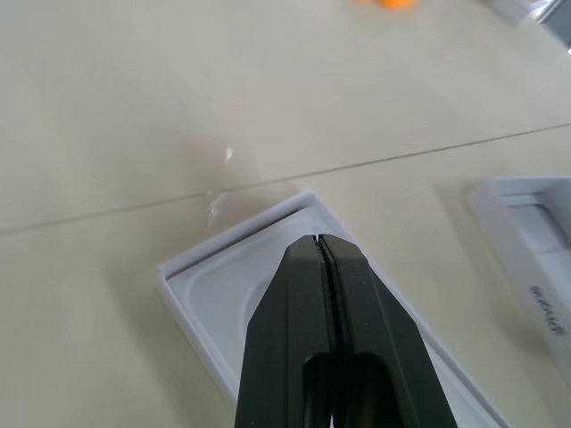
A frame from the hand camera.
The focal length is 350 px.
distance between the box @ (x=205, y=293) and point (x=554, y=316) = 20.2 centimeters.
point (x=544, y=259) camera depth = 24.1 centimeters.
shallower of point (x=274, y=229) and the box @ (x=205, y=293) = The box @ (x=205, y=293).
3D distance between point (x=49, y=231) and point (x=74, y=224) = 1.0 centimeters.
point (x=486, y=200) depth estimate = 24.0 centimeters.
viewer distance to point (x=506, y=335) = 20.0 centimeters.
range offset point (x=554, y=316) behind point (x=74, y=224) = 5.5 centimeters.
